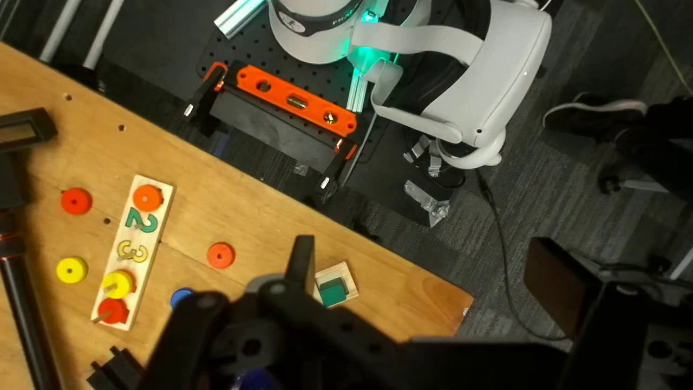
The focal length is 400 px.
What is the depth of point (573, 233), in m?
1.493
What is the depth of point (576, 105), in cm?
137.2
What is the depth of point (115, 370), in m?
0.559
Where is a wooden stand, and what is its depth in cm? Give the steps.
Pixel: (150, 238)
Edges: (110, 326), (155, 179)
Apparent size = sqrt((155 - 110)^2 + (326 - 179)^2) = 154 px
True size ≈ 21.0 cm
Depth = focal length * true size / apparent size = 400 * 21.0 / 154 = 54.5 cm
